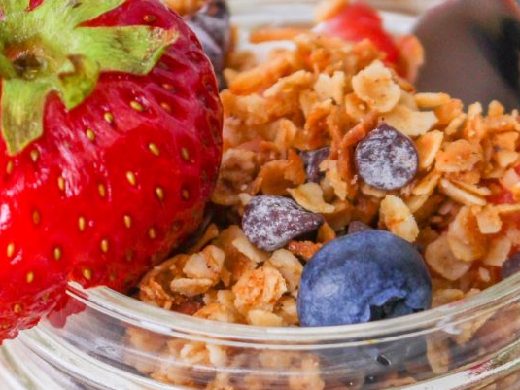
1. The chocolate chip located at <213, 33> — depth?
251 millimeters
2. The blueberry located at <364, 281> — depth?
217 millimeters
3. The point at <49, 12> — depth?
219 millimeters
